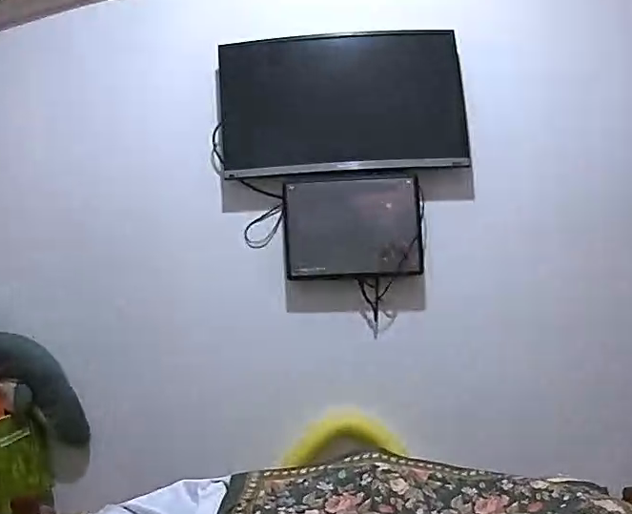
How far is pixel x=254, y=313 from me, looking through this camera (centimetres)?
179.4 centimetres.
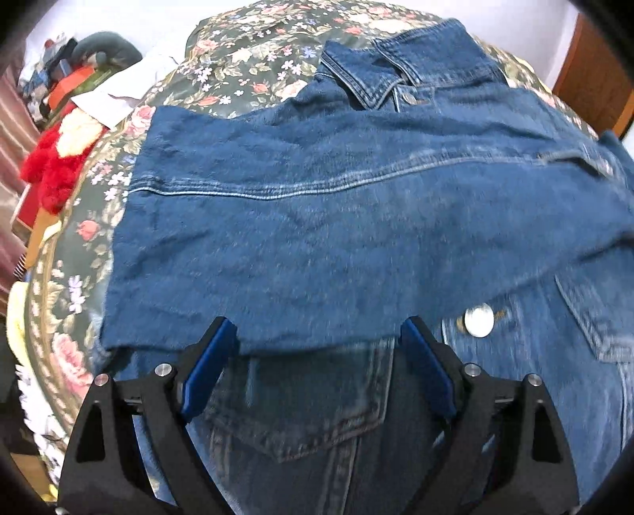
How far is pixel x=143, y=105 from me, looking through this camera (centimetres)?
20.7 centimetres.
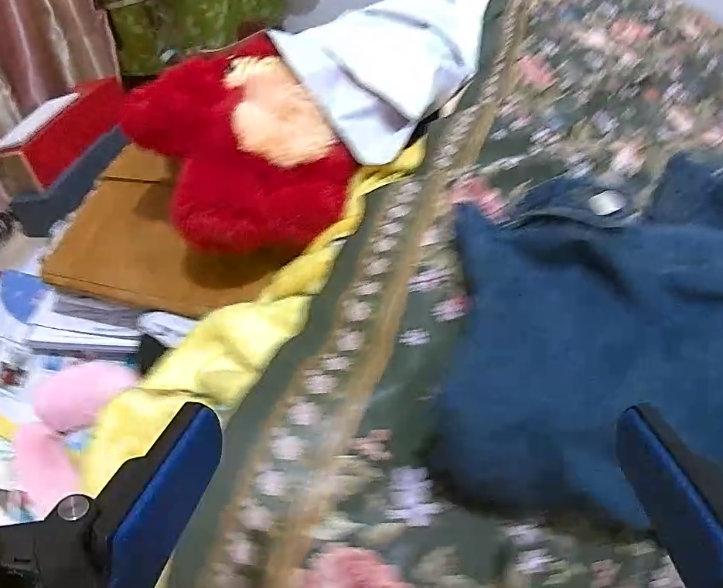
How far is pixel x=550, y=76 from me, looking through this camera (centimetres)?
47.0 centimetres.
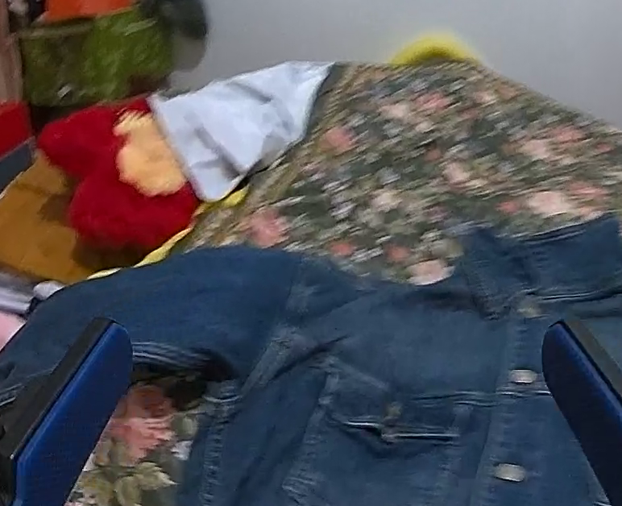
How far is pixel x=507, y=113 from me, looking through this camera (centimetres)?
83.5 centimetres.
